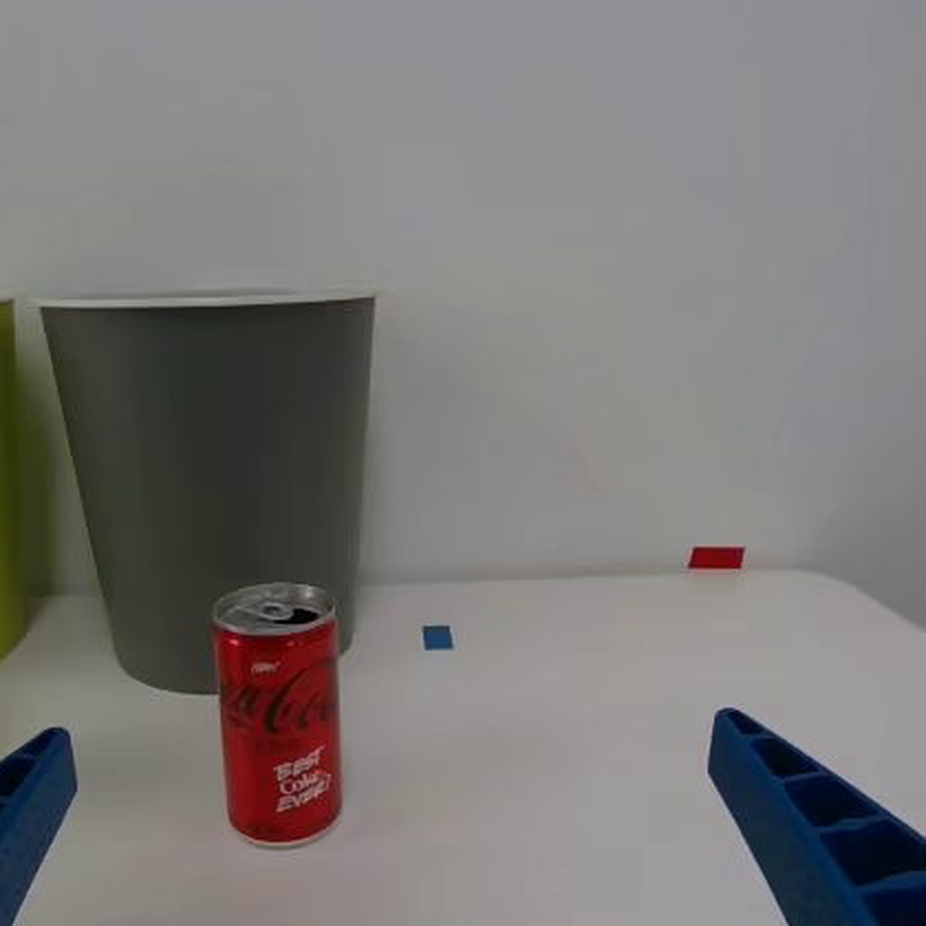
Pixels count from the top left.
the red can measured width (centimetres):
5.0
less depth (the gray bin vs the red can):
red can
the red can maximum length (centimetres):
11.3
